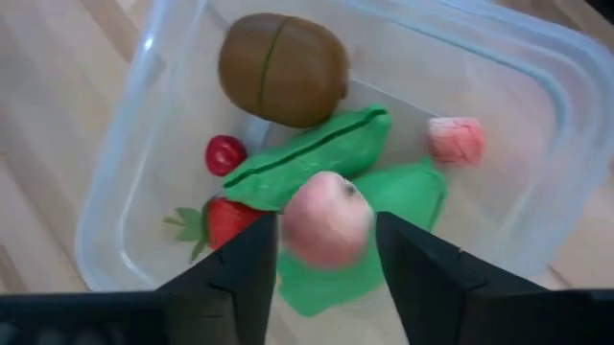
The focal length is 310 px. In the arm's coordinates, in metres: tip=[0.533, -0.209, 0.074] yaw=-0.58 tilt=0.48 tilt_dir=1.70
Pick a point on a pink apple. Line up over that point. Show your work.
Pink apple: pixel (329, 230)
Going straight down, the gripper lands at: (337, 226)
Error right in the image ≈ -0.001 m
Error up in the image ≈ -0.001 m
Image right, in the arm's axes = (cos(yaw), sin(yaw)) = (cos(-0.58), sin(-0.58)) = (0.836, -0.548)
Image up, in the arm's axes = (-sin(yaw), cos(yaw)) = (0.548, 0.836)
Move = error right * image right + error up * image up = -0.001 * (0.836, -0.548) + (-0.001) * (0.548, 0.836) = (-0.001, 0.000) m
Target = tip + move = (0.533, -0.209) + (-0.001, 0.000) = (0.532, -0.209) m
Length of the move = sqrt((-0.001)^2 + 0.000^2) = 0.001 m
Lined up before moving (within 0.02 m)? 0.001 < 0.02, so yes
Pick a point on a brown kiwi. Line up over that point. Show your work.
Brown kiwi: pixel (281, 70)
Going straight down, the gripper lands at: (337, 226)
Error right in the image ≈ -0.032 m
Error up in the image ≈ 0.066 m
Image right, in the arm's axes = (cos(yaw), sin(yaw)) = (cos(-0.58), sin(-0.58)) = (0.836, -0.548)
Image up, in the arm's axes = (-sin(yaw), cos(yaw)) = (0.548, 0.836)
Move = error right * image right + error up * image up = -0.032 * (0.836, -0.548) + 0.066 * (0.548, 0.836) = (0.009, 0.073) m
Target = tip + move = (0.533, -0.209) + (0.009, 0.073) = (0.542, -0.136) m
Length of the move = sqrt(0.009^2 + 0.073^2) = 0.074 m
Lined up before moving (within 0.02 m)? 0.074 >= 0.02, so no
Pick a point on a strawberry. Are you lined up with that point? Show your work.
Strawberry: pixel (225, 222)
Going straight down, the gripper lands at: (337, 226)
Error right in the image ≈ -0.075 m
Error up in the image ≈ -0.010 m
Image right, in the arm's axes = (cos(yaw), sin(yaw)) = (cos(-0.58), sin(-0.58)) = (0.836, -0.548)
Image up, in the arm's axes = (-sin(yaw), cos(yaw)) = (0.548, 0.836)
Move = error right * image right + error up * image up = -0.075 * (0.836, -0.548) + (-0.010) * (0.548, 0.836) = (-0.068, 0.033) m
Target = tip + move = (0.533, -0.209) + (-0.068, 0.033) = (0.465, -0.176) m
Length of the move = sqrt((-0.068)^2 + 0.033^2) = 0.076 m
Lined up (within 0.02 m)? 0.076 >= 0.02, so no
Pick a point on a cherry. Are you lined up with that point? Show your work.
Cherry: pixel (225, 152)
Going straight down, the gripper lands at: (337, 226)
Error right in the image ≈ -0.077 m
Error up in the image ≈ 0.031 m
Image right, in the arm's axes = (cos(yaw), sin(yaw)) = (cos(-0.58), sin(-0.58)) = (0.836, -0.548)
Image up, in the arm's axes = (-sin(yaw), cos(yaw)) = (0.548, 0.836)
Move = error right * image right + error up * image up = -0.077 * (0.836, -0.548) + 0.031 * (0.548, 0.836) = (-0.047, 0.068) m
Target = tip + move = (0.533, -0.209) + (-0.047, 0.068) = (0.486, -0.141) m
Length of the move = sqrt((-0.047)^2 + 0.068^2) = 0.083 m
Lined up (within 0.02 m)? 0.083 >= 0.02, so no
